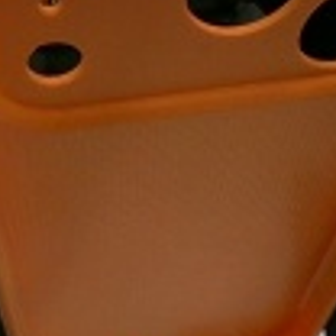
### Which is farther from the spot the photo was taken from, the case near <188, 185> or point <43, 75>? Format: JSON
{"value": "case near <188, 185>"}

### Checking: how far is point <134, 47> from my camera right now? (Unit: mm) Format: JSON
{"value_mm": 92}

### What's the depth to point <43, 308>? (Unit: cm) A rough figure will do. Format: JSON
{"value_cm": 14}

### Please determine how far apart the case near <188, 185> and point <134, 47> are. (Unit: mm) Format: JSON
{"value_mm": 32}

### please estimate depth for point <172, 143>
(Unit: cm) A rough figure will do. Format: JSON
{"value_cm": 11}

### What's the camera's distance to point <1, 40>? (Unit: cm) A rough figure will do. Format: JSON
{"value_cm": 9}

